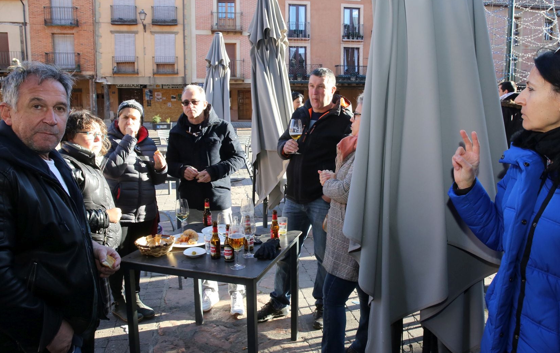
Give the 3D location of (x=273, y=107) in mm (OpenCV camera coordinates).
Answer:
(-71, -808, 4782)

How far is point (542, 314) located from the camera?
4.78ft

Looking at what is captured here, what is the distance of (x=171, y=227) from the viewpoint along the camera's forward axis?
261 inches

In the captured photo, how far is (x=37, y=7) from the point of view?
27.4 meters

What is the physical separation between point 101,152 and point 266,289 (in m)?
2.12

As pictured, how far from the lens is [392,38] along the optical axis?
72.0 inches

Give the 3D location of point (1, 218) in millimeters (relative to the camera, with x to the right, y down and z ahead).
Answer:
(-1062, 161, 1603)

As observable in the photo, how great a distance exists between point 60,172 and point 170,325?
2.06 m

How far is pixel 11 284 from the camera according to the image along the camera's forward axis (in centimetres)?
158

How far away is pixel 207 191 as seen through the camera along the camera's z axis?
3.98 metres

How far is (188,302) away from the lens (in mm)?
4081

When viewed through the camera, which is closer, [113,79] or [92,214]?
[92,214]

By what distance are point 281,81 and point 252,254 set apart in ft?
9.33

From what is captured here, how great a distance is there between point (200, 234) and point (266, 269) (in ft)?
2.62

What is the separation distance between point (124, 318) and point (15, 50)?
30442 millimetres

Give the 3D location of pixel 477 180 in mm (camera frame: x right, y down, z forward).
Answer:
(852, 16, 1747)

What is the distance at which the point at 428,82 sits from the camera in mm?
1745

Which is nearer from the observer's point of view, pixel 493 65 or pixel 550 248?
pixel 550 248

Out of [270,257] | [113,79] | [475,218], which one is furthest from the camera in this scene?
[113,79]

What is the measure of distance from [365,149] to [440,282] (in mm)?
677

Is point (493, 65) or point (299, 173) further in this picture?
point (299, 173)

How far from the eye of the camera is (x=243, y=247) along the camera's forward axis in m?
2.80

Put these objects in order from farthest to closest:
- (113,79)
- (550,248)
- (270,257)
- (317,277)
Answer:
(113,79), (317,277), (270,257), (550,248)
